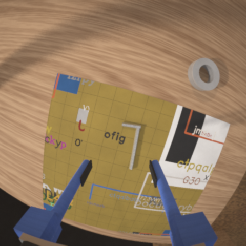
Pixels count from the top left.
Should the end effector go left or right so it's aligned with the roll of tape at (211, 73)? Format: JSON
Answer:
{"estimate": "right"}
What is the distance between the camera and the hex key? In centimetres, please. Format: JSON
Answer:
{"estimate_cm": 23.5}
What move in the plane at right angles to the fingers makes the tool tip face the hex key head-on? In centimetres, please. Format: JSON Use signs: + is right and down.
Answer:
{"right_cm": 2.1, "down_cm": -0.5}
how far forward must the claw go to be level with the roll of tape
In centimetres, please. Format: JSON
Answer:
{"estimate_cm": 7.5}
